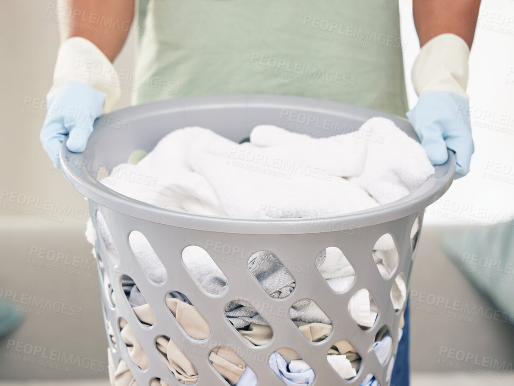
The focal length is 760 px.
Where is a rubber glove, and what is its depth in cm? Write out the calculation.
Position in the image: (442, 100)
Endpoints: (439, 35), (456, 175)
Span in the image = √((456 - 439)² + (175 - 35)²) = 141 px
True span ≈ 18.4 cm
Depth = focal length · true span / span in the image = 760 · 18.4 / 141 = 99.2 cm
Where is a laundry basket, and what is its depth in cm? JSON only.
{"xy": [243, 283], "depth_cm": 73.0}
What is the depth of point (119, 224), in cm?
75.7
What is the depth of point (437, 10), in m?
1.12
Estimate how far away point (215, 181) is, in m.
0.88
